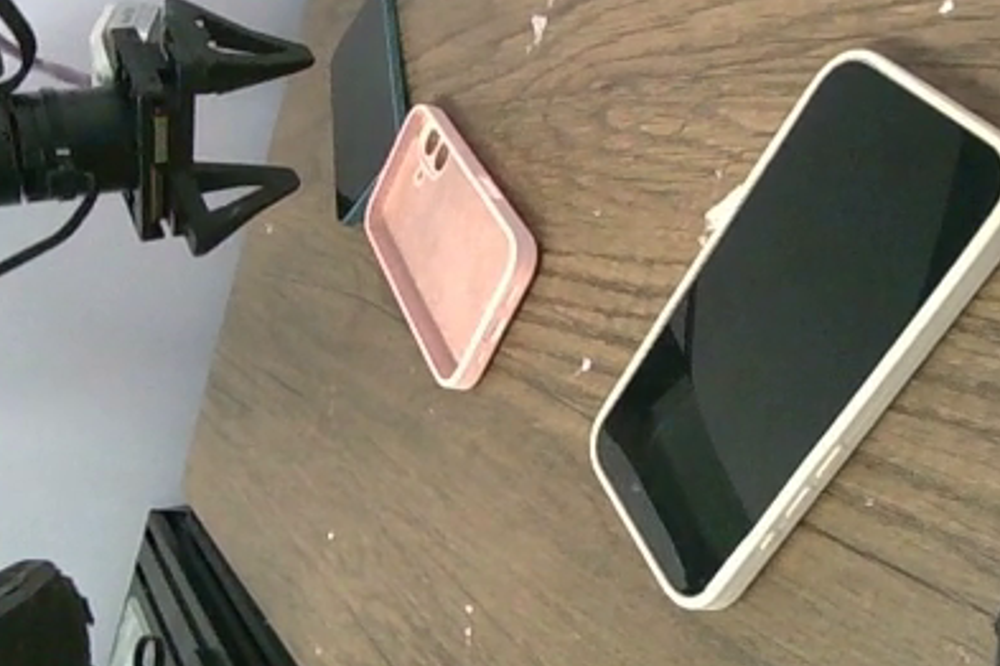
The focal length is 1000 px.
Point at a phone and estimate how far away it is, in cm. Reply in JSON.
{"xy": [884, 197], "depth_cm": 24.7}
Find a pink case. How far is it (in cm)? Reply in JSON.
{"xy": [456, 252], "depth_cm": 44.6}
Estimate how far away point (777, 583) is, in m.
0.263
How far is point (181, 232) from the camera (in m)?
0.568
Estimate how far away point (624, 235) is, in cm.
35.2
